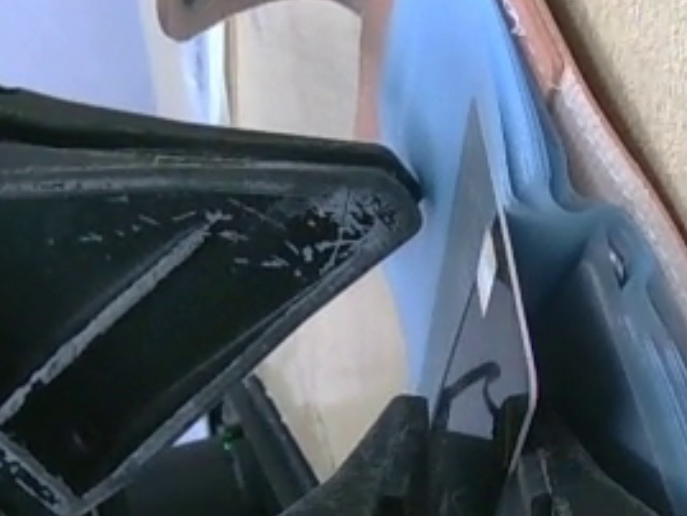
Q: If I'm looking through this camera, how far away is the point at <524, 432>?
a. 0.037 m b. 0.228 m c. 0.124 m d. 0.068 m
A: c.
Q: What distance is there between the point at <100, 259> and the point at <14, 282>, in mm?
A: 15 mm.
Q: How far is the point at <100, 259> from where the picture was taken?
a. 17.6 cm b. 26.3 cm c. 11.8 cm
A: a.
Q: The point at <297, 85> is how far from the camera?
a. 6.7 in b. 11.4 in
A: b.
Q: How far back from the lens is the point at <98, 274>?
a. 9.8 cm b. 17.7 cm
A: b.
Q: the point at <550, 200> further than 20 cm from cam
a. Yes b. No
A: b.
